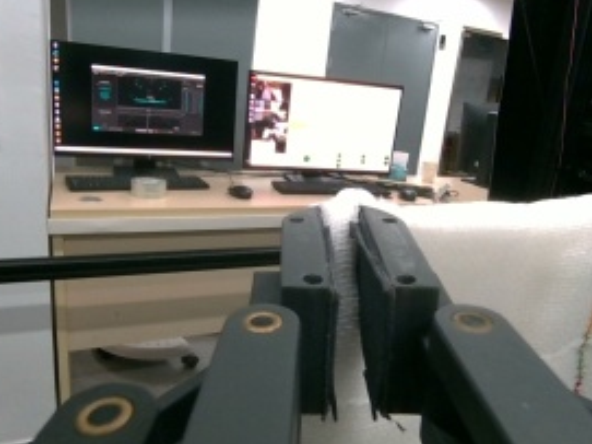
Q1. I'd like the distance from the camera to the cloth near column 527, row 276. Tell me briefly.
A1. I'd estimate 12 centimeters.

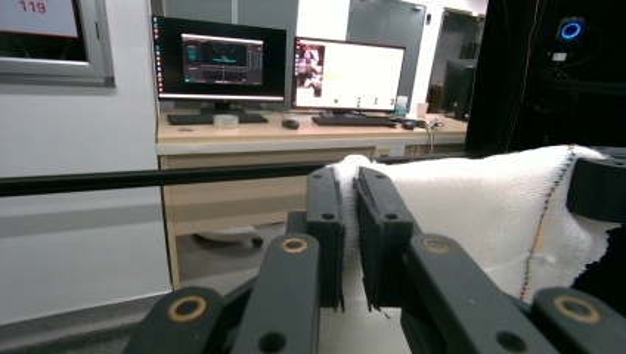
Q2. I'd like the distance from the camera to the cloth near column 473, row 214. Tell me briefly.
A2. I'd estimate 11 centimeters.

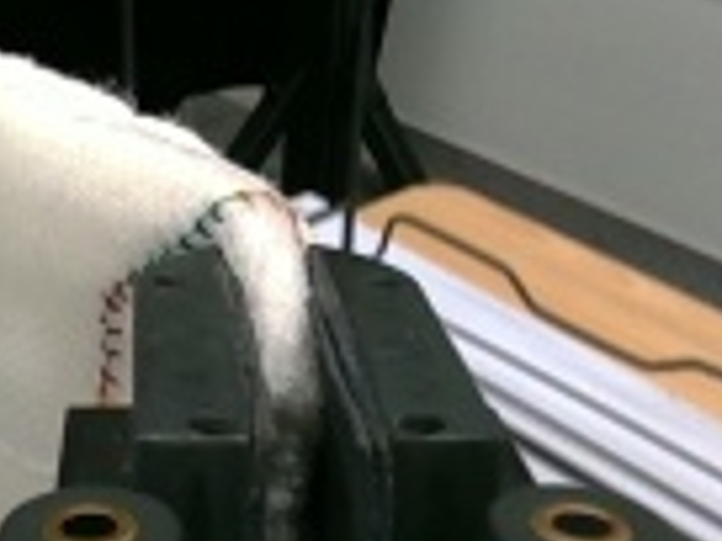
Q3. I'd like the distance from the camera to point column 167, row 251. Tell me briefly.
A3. I'd estimate 12 centimeters.

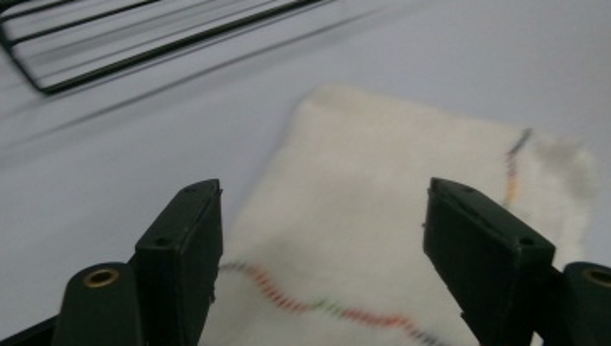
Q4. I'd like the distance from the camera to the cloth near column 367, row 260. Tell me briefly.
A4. I'd estimate 15 centimeters.

